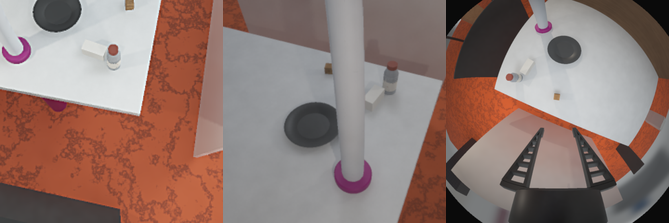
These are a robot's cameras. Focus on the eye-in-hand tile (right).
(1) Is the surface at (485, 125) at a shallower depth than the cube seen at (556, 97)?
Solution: Nope
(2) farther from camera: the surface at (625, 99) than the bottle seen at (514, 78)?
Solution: Yep
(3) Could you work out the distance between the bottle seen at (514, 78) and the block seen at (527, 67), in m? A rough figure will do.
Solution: Just about 0.08 meters.
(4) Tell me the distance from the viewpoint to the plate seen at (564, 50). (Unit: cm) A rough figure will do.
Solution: The depth is 33 centimeters.
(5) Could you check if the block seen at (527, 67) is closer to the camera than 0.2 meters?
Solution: Nope
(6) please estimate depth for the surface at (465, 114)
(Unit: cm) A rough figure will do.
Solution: Looks like 108 centimeters.
